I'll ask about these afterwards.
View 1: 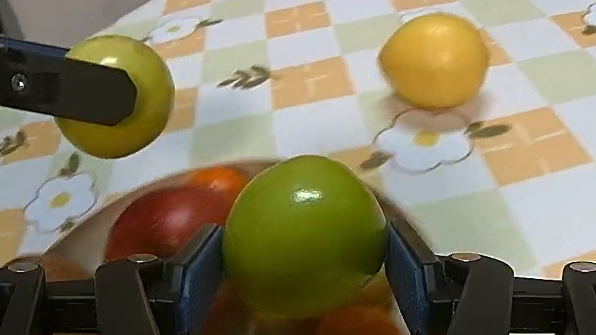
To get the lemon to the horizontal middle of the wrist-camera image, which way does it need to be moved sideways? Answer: left
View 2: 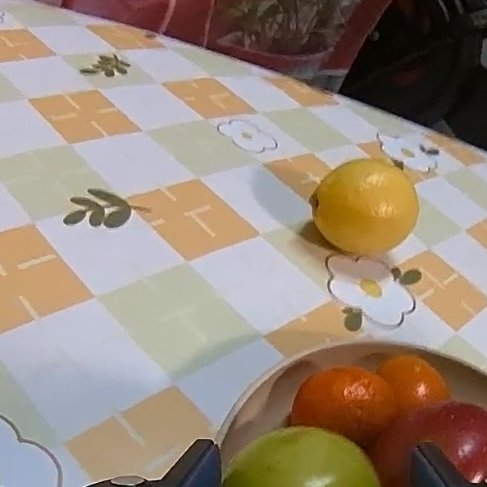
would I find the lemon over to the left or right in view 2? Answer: right
